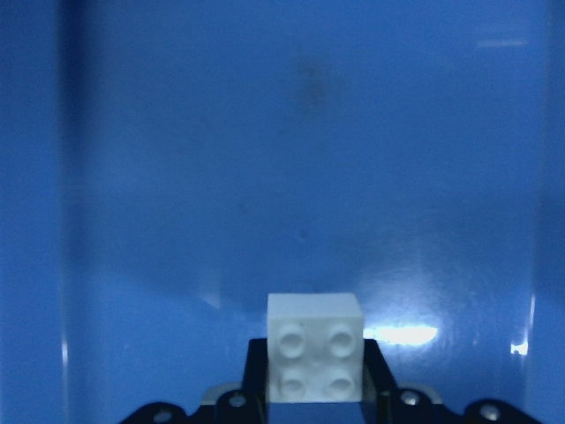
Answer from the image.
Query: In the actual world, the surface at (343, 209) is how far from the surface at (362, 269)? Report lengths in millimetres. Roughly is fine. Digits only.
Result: 29
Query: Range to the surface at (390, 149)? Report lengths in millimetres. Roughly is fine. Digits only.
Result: 187
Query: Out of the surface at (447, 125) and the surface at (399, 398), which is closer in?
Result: surface at (399, 398)
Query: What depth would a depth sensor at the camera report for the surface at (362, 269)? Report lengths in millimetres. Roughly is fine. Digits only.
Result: 190
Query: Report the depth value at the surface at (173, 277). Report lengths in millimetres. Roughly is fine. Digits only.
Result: 188
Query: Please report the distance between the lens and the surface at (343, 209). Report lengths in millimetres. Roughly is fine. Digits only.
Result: 188
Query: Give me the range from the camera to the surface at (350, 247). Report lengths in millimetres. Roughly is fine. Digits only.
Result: 189
